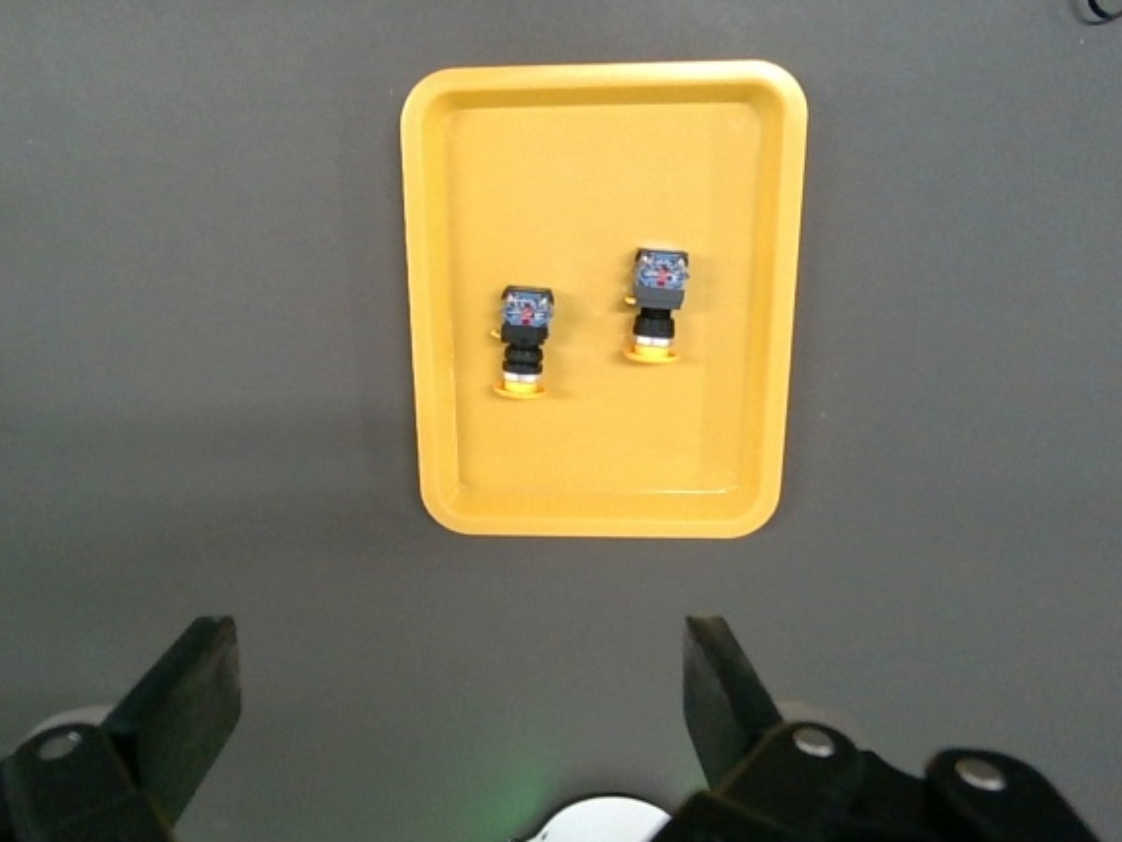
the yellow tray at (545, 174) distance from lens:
53.9 cm
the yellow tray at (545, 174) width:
26.8 cm
